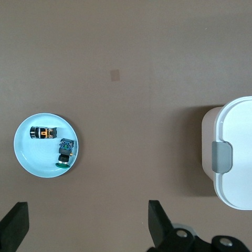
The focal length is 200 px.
* **side offset from the gripper to the orange switch at pixel (44, 132) (millimetres):** left: 147
* **the white lidded box at pixel (248, 152) L-R distance from jaws (millimetres):** right: 303
* **the orange switch at pixel (44, 132) approach-axis distance ahead of gripper (millimetres):** 387
